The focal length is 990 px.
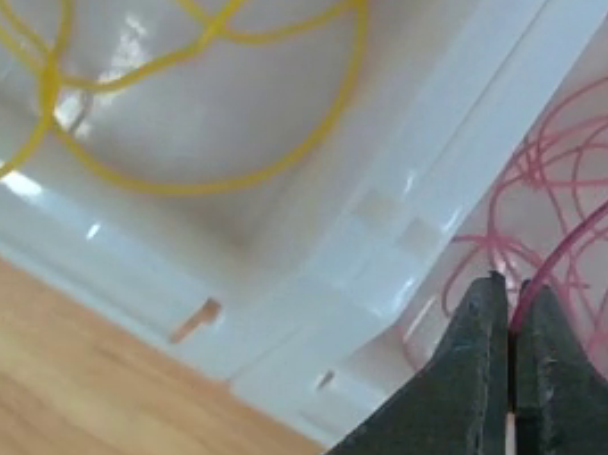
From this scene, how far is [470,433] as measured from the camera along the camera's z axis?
89 mm

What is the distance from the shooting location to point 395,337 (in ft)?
0.880

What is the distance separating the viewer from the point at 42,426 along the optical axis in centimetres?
27.4

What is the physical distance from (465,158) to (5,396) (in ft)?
0.473

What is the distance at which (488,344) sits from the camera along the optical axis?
112 mm

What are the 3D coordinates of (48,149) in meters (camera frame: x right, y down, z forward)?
(-0.053, -0.017, 0.230)

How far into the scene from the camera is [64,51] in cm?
25.5

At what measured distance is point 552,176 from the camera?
0.882 ft

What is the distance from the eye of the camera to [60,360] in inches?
10.69

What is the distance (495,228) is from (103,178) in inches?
4.02

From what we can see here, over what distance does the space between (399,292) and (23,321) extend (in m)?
0.116

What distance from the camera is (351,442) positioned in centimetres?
9.0

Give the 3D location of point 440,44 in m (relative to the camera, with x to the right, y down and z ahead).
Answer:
(0.028, -0.037, 0.197)

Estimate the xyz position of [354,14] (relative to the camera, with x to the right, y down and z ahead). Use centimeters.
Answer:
(1.4, -5.6, 25.9)

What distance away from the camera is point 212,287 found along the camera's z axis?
8.92 inches

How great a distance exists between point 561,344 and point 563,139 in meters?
0.166
